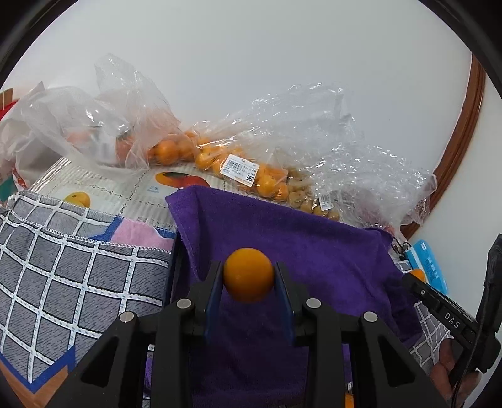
how wide is the orange fruit seen at (248, 271), more than 6 centimetres? Answer yes or no.
No
Checking: how far is the orange fruit seen at (248, 271) from my camera right now?
Around 10.3 centimetres
Judging from the image, how far is the purple cloth seen at (248, 366) from the orange fruit seen at (248, 271)?
Around 8.8 centimetres
